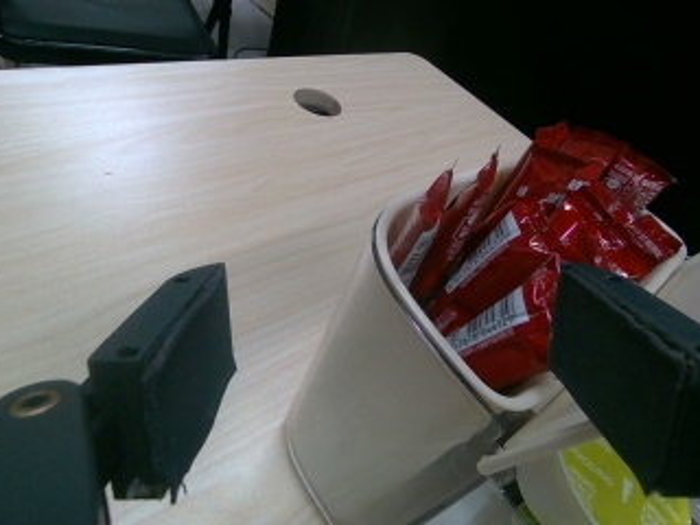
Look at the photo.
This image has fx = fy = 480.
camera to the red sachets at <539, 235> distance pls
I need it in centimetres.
14.8 cm

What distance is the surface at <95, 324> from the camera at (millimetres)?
242 mm

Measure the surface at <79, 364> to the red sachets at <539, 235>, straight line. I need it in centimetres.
21.2 cm

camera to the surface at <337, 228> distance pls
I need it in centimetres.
35.4 cm

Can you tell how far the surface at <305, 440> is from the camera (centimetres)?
21.2 cm

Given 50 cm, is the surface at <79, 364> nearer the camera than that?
Yep

